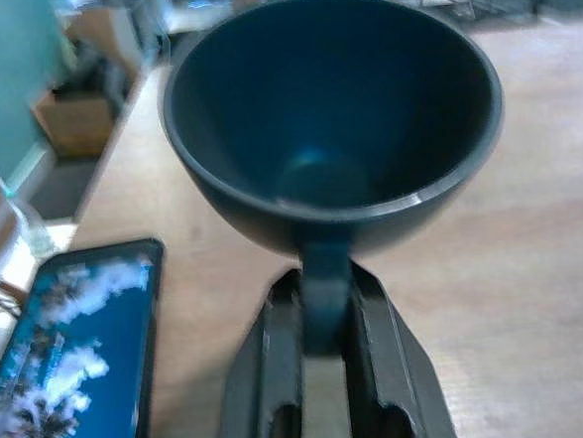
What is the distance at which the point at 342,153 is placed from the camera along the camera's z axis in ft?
0.531

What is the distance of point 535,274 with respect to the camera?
213 mm

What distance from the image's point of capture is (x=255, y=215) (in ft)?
0.282

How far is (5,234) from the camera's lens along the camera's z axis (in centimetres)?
75.3

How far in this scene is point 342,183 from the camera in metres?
0.160

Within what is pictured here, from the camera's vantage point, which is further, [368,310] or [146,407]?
[146,407]

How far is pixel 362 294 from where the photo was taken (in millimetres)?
85

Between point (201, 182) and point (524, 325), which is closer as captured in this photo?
point (201, 182)

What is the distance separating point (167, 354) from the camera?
0.650ft

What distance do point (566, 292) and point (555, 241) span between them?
3.8cm

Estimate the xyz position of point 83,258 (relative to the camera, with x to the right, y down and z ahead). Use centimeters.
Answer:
(-12.7, 2.4, 24.4)

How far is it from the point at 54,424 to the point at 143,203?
15.5 centimetres

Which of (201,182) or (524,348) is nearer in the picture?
(201,182)

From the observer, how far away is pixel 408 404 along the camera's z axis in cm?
6.3

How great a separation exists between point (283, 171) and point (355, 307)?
9.0 centimetres

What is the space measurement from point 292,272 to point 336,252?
0.040 ft

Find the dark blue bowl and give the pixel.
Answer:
(333, 136)

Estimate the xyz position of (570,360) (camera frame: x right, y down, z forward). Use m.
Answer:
(0.122, 0.062, 0.177)
